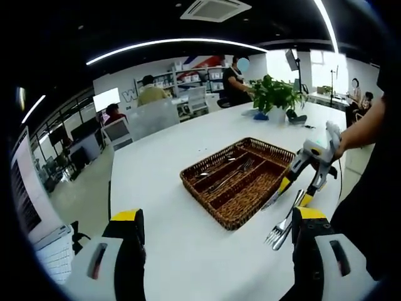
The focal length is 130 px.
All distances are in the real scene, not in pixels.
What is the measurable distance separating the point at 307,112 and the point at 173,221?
140.1cm

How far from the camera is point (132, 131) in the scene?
3.176 ft

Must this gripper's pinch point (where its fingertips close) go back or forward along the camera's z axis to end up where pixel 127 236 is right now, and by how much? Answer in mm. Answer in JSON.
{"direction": "back", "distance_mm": 65}

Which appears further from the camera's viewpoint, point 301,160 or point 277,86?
point 277,86

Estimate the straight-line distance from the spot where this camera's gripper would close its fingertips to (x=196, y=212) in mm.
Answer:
249

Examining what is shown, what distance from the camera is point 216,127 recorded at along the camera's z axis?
0.908 m

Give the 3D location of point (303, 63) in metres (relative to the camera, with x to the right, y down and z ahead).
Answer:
(3.521, -3.516, 3.290)

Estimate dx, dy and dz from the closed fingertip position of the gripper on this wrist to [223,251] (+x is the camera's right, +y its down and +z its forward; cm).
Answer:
(2.6, 16.6, 11.1)

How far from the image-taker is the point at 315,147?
8.52 inches

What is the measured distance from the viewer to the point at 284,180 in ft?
0.952

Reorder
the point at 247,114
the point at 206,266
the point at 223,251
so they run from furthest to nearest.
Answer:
the point at 247,114 > the point at 223,251 > the point at 206,266

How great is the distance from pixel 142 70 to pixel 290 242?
5333mm

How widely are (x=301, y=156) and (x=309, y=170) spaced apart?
0.688 ft

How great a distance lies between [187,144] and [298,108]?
123.2 cm

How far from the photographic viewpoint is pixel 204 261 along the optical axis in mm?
219

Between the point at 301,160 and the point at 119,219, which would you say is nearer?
the point at 119,219

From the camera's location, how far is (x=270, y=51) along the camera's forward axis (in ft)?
12.888

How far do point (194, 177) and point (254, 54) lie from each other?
649.3cm

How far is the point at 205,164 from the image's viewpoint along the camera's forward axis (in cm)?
48.8

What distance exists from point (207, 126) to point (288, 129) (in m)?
0.566

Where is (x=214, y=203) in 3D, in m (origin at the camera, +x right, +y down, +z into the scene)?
(0.005, 0.130, 0.335)

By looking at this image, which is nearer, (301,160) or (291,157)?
(301,160)

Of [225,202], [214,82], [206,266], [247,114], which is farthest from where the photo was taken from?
[214,82]

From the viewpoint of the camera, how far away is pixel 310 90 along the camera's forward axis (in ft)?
11.688

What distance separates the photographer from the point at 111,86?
3.136 metres

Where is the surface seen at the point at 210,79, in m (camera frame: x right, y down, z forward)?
(-0.098, -2.828, 4.425)

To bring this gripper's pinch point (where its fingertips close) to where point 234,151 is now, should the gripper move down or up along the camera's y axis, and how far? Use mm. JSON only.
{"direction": "up", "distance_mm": 60}
